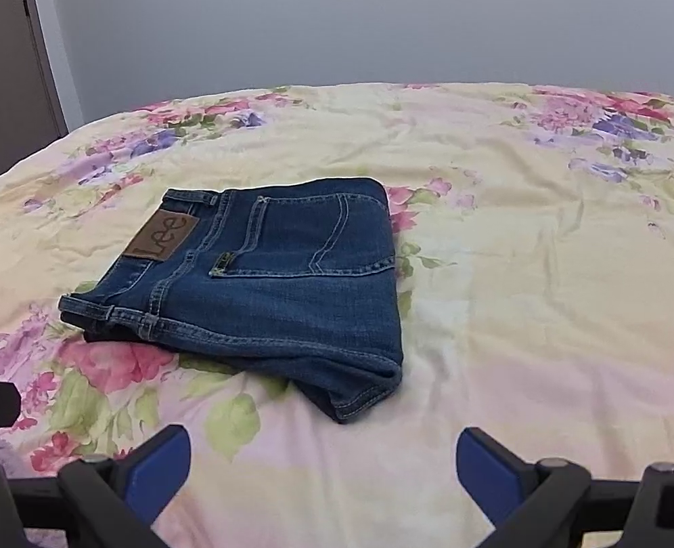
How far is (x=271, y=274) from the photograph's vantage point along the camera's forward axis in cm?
38.5

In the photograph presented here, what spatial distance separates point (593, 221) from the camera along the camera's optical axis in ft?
1.518

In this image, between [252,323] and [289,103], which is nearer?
[252,323]

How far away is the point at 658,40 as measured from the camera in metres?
1.519

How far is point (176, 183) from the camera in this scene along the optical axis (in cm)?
64.4

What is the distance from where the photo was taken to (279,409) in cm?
30.6

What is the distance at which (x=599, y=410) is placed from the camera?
0.901 feet

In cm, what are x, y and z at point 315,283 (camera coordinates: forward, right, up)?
(37.5, -1.6, -0.7)

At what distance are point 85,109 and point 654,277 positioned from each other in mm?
3121

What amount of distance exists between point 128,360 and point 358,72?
6.409 ft

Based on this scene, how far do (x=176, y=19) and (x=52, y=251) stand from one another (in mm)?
2126

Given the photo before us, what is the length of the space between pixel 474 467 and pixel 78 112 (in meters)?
3.236

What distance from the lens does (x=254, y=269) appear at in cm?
39.5

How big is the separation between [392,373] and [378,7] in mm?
1949

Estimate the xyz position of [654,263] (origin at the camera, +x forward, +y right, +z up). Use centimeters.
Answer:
(39.4, 28.7, 1.4)

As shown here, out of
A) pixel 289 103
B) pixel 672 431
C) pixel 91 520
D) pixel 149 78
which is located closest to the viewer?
pixel 91 520

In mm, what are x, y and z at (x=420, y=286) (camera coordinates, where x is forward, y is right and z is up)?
(412, 68, -10)

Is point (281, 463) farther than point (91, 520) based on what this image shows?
Yes

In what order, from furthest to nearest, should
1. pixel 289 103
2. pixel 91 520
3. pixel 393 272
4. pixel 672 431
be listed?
1. pixel 289 103
2. pixel 393 272
3. pixel 672 431
4. pixel 91 520

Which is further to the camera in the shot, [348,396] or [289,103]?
[289,103]

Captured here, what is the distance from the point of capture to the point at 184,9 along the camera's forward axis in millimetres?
2152

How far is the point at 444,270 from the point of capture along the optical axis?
0.428m

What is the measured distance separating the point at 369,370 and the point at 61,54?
120.84 inches
